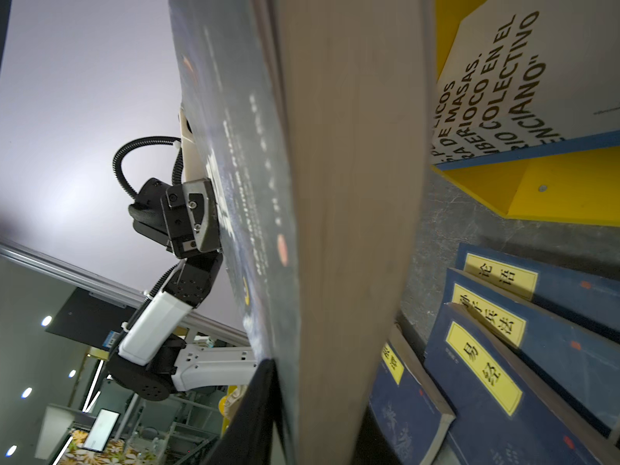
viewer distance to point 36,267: 689 millimetres
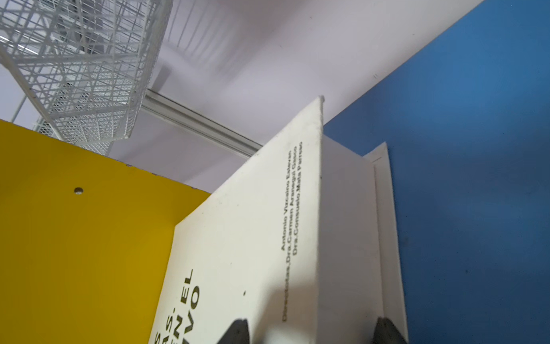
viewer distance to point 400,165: 120 millimetres
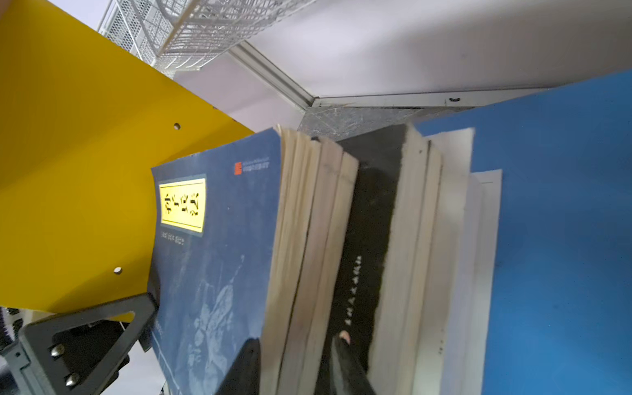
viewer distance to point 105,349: 194 millimetres
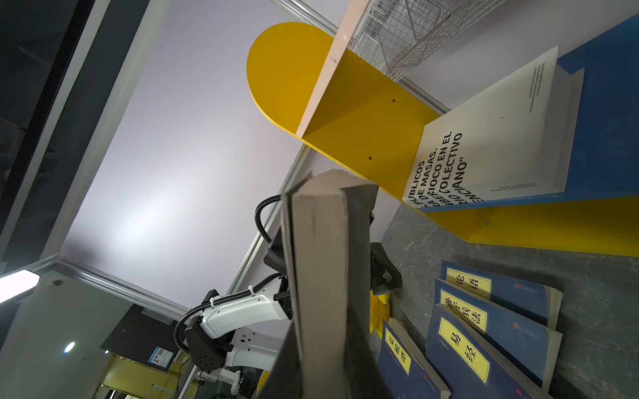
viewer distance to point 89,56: 1690 millimetres
